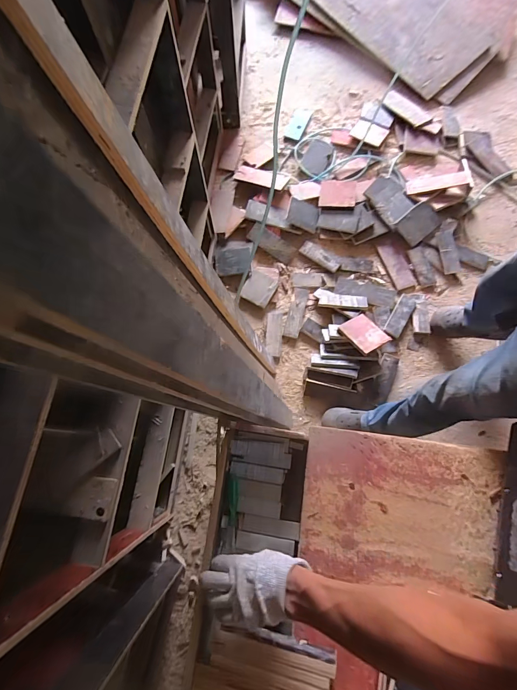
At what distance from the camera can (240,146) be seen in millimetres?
1658

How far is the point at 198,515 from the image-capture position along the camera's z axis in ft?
3.918

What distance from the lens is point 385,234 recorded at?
4.928 feet

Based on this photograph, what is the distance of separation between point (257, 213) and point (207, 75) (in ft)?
2.121

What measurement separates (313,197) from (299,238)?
0.217 meters

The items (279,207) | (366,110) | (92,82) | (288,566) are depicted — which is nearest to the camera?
(92,82)

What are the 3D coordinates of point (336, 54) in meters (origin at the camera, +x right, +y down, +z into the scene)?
(0.427, -1.594, 1.851)

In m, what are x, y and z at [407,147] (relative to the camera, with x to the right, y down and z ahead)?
(0.719, -0.953, 1.629)

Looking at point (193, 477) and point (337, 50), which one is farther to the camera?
point (337, 50)

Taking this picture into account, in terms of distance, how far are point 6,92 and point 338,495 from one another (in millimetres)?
663

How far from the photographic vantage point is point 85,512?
0.658 meters

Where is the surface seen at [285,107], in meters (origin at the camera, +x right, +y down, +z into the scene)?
(0.138, -1.208, 1.718)

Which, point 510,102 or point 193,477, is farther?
point 510,102

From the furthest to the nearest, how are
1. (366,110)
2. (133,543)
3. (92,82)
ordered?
(366,110), (133,543), (92,82)

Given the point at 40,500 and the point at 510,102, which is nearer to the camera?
the point at 40,500

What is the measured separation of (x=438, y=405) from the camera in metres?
0.726

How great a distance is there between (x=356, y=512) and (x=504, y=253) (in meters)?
1.452

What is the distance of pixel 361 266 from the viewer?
1.481m

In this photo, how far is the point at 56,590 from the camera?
1.768ft

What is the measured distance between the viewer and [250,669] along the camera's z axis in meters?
0.518

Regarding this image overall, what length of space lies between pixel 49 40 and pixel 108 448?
2.094 ft

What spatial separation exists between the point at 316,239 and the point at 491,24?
1.657 metres

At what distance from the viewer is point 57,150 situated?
0.777 ft
